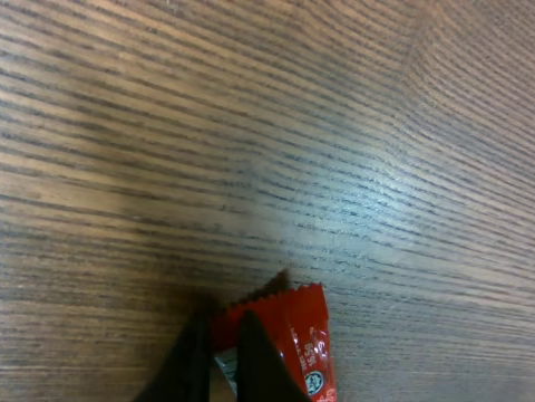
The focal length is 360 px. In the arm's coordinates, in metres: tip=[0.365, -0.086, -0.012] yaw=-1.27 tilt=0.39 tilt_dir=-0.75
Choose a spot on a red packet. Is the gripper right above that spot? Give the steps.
Red packet: at (293, 313)
Going straight down, the gripper lands at: (220, 329)
Offset right in the image ≈ 0.020 m
Offset up in the image ≈ 0.003 m
Image right, in the arm's axes = (cos(yaw), sin(yaw)) = (cos(-1.27), sin(-1.27)) = (0.296, -0.955)
Image up, in the arm's axes = (-sin(yaw), cos(yaw)) = (0.955, 0.296)
Move = offset right × image right + offset up × image up = 0.020 × (0.296, -0.955) + 0.003 × (0.955, 0.296) = (0.009, -0.018) m
New position = tip + move = (0.365, -0.086) + (0.009, -0.018) = (0.374, -0.104) m
Length of the move = √(0.009² + (-0.018)²) = 0.02012 m
Lined up (within 0.02 m)? 0.02012 ≥ 0.02, so no
